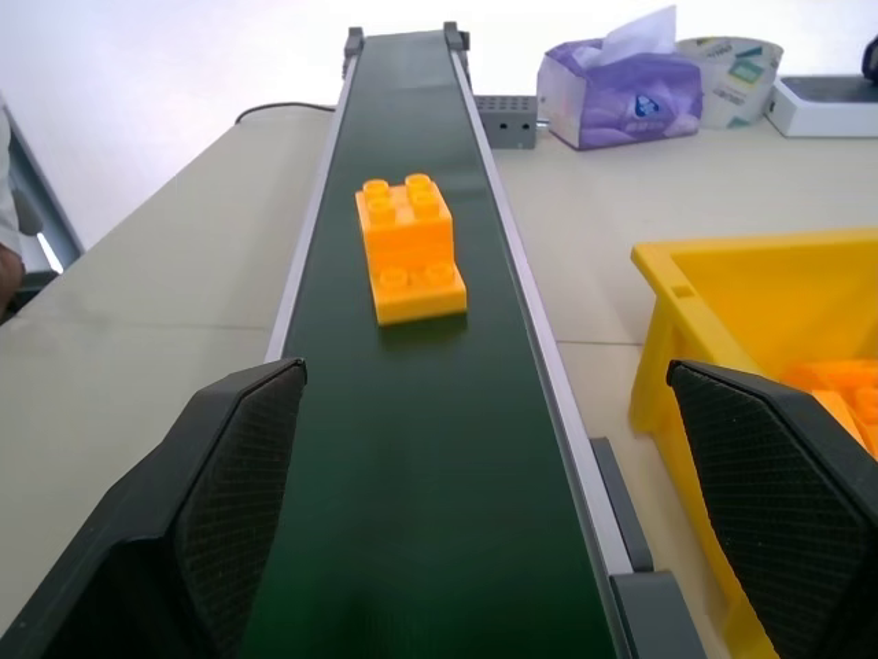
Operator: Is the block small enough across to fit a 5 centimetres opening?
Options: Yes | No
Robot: Yes
